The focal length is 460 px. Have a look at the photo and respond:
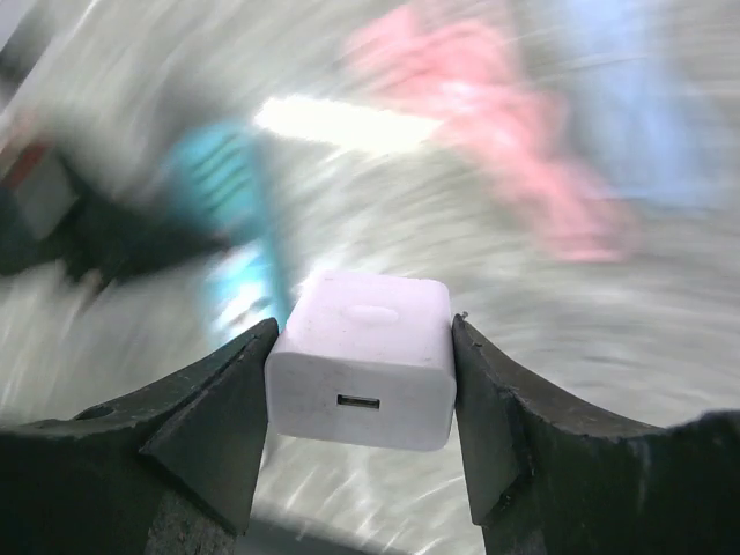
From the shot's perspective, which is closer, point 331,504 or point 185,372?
point 185,372

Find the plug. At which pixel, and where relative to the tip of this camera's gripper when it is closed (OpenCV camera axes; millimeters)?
[361, 368], offset (1, 6, -28)

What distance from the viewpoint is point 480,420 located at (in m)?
0.098

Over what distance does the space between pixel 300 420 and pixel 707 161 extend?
0.278 metres

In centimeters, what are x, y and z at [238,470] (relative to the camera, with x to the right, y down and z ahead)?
(-3.3, 4.6, 10.8)

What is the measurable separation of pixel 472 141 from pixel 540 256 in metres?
0.087

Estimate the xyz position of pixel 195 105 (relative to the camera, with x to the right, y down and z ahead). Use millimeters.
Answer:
(-134, -125, 332)

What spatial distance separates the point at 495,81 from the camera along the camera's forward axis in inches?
11.18

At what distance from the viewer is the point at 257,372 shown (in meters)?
0.122

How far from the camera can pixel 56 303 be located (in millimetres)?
397

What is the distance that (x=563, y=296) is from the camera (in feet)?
0.982

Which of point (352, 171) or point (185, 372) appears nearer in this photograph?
point (185, 372)

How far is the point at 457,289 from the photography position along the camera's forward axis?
0.314m

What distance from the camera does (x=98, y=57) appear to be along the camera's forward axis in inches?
13.47

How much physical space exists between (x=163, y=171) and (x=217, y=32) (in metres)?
0.110

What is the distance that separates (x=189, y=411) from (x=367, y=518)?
33.4 centimetres

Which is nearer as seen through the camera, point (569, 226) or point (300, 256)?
point (569, 226)

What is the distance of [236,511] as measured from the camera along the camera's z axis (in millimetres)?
106
